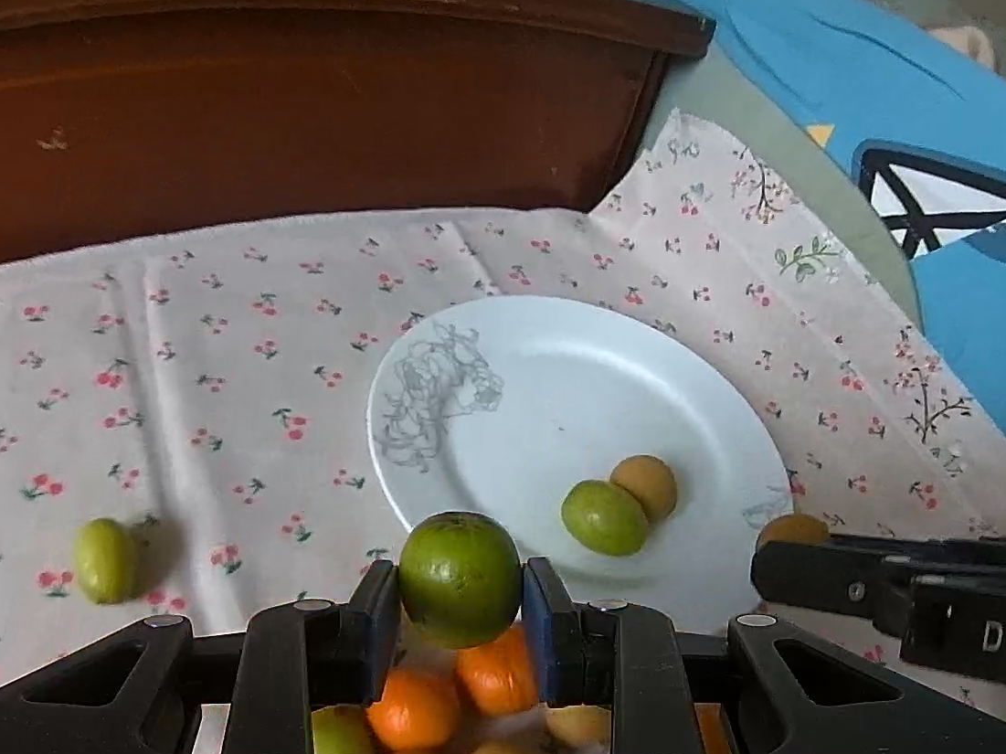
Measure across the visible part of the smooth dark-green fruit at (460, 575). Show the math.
Physical span ≈ 3.0 cm
Edge pixels: (453, 512), (468, 647)
Span in pixels = √((468 − 453)² + (647 − 512)²) = 136 px
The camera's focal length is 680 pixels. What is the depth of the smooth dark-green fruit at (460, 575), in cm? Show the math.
Depth = focal length × physical span / span in pixels = 680 × 3.0 / 136 = 15.0 cm
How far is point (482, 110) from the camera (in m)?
0.39
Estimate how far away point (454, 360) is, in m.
0.33
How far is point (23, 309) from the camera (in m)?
0.30
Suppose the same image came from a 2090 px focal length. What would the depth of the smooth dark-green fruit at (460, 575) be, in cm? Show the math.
Depth = focal length × physical span / span in pixels = 2090 × 3.0 / 136 = 46.1 cm
